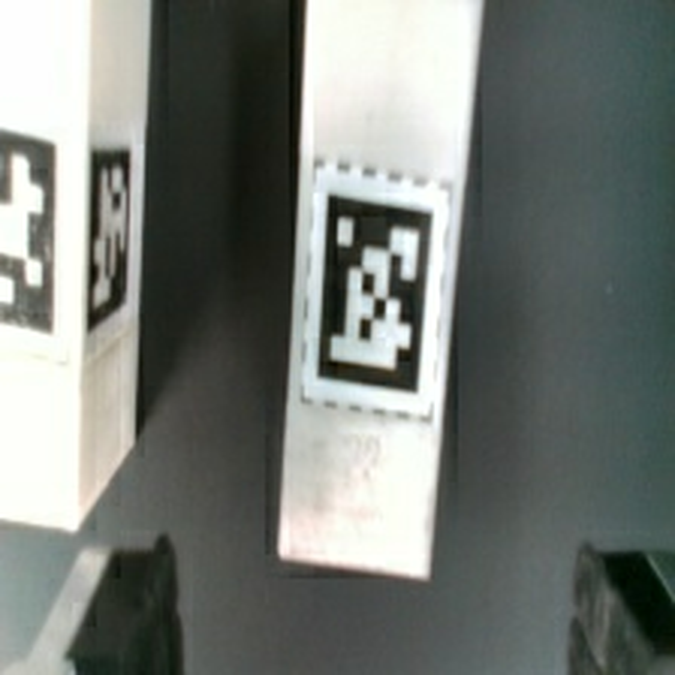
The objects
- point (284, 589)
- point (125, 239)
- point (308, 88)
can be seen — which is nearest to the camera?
point (308, 88)

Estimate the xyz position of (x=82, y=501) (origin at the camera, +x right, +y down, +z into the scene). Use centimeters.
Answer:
(-5.1, 1.9, 9.4)

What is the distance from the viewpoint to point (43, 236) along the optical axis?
86 mm

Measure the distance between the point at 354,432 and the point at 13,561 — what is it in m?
0.10

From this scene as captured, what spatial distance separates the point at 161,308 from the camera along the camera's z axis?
118 mm

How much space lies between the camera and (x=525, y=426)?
4.97 inches

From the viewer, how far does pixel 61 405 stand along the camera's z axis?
89mm

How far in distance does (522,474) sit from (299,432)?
6.8 centimetres

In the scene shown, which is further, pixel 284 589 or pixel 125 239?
pixel 284 589

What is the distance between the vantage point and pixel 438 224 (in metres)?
0.09

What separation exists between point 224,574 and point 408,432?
0.06 metres

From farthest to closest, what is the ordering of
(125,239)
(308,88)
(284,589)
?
1. (284,589)
2. (125,239)
3. (308,88)

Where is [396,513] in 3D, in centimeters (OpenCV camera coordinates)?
(1.1, 2.0, 9.5)

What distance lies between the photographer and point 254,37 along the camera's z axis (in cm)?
11.2

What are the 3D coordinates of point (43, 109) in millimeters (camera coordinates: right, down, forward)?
(-52, -22, 83)

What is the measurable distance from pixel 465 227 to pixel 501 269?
0.45 inches

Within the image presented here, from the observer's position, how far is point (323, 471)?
0.305ft

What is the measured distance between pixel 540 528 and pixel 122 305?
0.364 feet

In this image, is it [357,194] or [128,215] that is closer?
[357,194]

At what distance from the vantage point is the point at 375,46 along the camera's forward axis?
3.31 inches

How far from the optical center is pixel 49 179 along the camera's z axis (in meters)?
0.09

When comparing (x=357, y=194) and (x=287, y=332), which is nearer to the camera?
(x=357, y=194)

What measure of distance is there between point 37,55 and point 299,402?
0.06 metres
